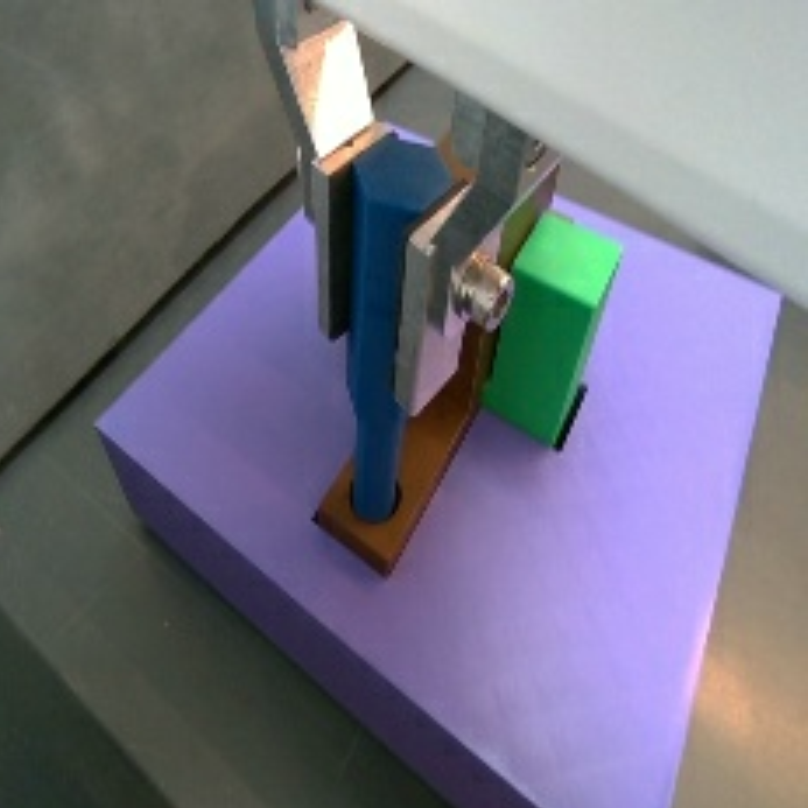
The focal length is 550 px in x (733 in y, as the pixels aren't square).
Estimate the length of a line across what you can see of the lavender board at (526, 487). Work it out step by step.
Real size ≈ 24.2 cm
Edge pixels: (335, 697), (725, 271)
Size in pixels = √((725 - 335)² + (697 - 271)²) = 578 px
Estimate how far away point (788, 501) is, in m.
0.267
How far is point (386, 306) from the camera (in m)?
0.137
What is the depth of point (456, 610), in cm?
18.6
